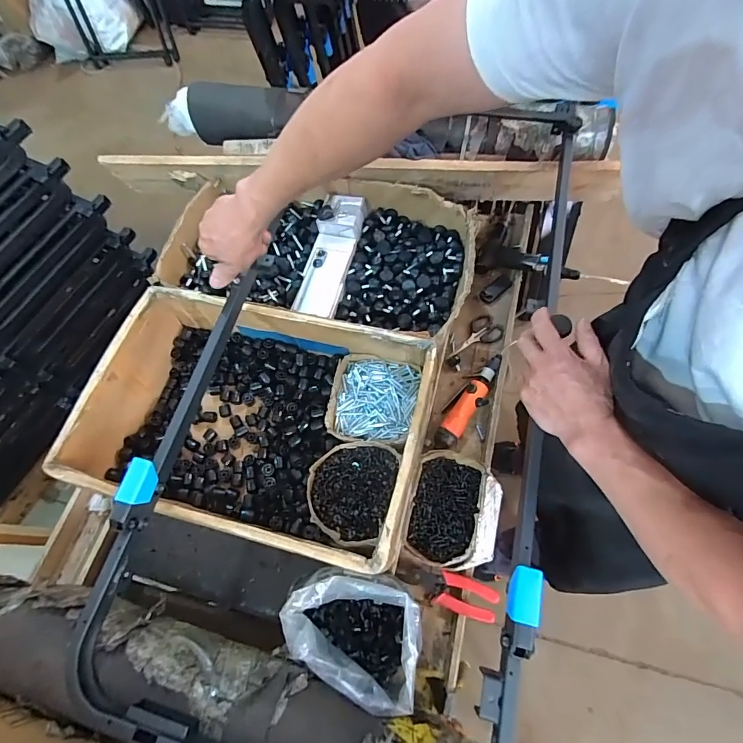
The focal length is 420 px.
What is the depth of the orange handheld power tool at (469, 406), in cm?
80.3
